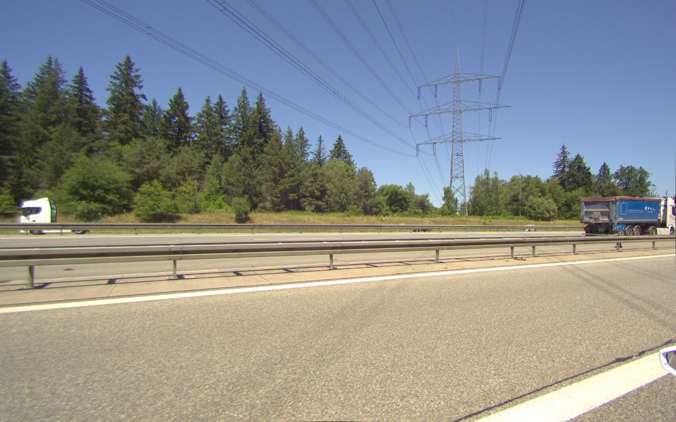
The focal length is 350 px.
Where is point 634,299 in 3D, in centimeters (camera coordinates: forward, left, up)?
(667, -566, -159)

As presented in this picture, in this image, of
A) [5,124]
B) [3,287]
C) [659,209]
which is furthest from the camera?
[5,124]

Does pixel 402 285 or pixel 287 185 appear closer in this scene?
pixel 402 285

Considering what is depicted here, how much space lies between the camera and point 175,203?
5731 centimetres

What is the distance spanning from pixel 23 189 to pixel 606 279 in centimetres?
8484

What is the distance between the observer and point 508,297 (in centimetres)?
665

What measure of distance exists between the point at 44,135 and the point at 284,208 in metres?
47.3

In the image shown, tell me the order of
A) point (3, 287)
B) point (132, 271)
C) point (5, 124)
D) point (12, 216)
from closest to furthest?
point (3, 287) → point (132, 271) → point (12, 216) → point (5, 124)

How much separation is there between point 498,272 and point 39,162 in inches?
3147

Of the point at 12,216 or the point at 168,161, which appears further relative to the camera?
the point at 168,161

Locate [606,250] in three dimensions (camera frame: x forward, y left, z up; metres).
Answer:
(15.95, -12.25, -1.65)

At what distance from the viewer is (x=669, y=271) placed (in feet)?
33.0

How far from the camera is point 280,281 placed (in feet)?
25.7

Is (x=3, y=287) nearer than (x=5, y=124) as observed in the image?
Yes

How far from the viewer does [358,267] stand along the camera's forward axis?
32.6 ft

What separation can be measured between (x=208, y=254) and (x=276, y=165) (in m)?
72.8

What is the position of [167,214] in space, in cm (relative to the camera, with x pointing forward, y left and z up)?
(5832, 2920, -20)

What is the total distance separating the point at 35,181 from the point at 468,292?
82.7 meters

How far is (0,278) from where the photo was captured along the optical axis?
8006 mm

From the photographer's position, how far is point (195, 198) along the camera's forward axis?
7082cm

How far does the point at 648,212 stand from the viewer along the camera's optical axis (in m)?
31.6

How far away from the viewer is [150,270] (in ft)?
30.0

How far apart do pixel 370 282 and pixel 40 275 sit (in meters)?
7.98
